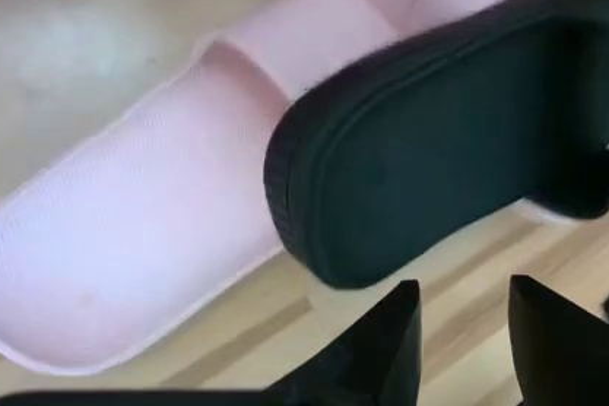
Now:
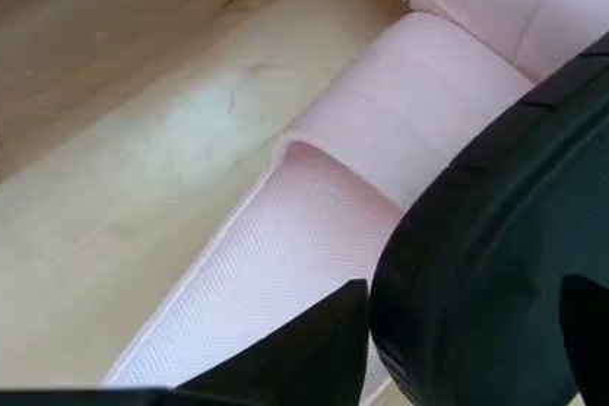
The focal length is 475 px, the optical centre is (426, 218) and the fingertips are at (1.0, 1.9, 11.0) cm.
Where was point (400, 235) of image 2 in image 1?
[287, 119]
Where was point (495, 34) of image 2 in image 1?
[388, 2]
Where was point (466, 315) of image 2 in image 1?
[333, 163]
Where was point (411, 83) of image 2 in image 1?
[318, 21]
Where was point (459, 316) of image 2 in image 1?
[328, 160]
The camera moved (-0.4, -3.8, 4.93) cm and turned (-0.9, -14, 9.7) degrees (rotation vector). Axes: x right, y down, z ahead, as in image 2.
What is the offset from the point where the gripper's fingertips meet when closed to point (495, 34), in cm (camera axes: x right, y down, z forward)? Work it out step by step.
Match in image 1: (388, 2)
Lens distortion: small
Without the rotation = (388, 2) rotated by (0.9, 14, -9.7) degrees = (467, -8)
Shift in y = -8 - 34 = -42 px
Pixels from centre = -8 - 218 = -226 px
Depth = (focal length × move down - pixels from centre × move ahead) / shift = (475 × (-3.8) - (-226) × 4.93) / (-42) = (-1805 - (-1114.18)) / (-42) = -690.82 / (-42) = 16.4 cm
Right of the camera = (x - centre x) × depth / focal length = (495 - 426) × 16.4 / 475 = 2.4 cm
Down from the camera = (y - centre y) × depth / focal length = (34 - 218) × 16.4 / 475 = -6.4 cm
Offset = (right, down, depth) - fingertips = (2.4, -6.4, 16.4) - (1.0, 1.9, 11.0) = (1.4, -8.3, 5.4) cm
Would the fingertips close on that exact spot? no
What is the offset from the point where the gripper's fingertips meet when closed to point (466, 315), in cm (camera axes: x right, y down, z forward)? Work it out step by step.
Match in image 1: (333, 163)
Lens distortion: small
Without the rotation = (333, 163) rotated by (0.9, 14, -9.7) degrees = (441, 163)
Shift in y = 163 - 315 = -152 px
Pixels from centre = 163 - 218 = -55 px
Depth = (focal length × move down - pixels from centre × move ahead) / shift = (475 × (-3.8) - (-55) × 4.93) / (-152) = (-1805 - (-271.15)) / (-152) = -1533.85 / (-152) = 10.1 cm
Right of the camera = (x - centre x) × depth / focal length = (466 - 426) × 10.1 / 475 = 0.9 cm
Down from the camera = (y - centre y) × depth / focal length = (315 - 218) × 10.1 / 475 = 2.1 cm
Offset = (right, down, depth) - fingertips = (0.9, 2.1, 10.1) - (1.0, 1.9, 11.0) = (-0.1, 0.2, -0.9) cm
Would the fingertips close on that exact spot? yes
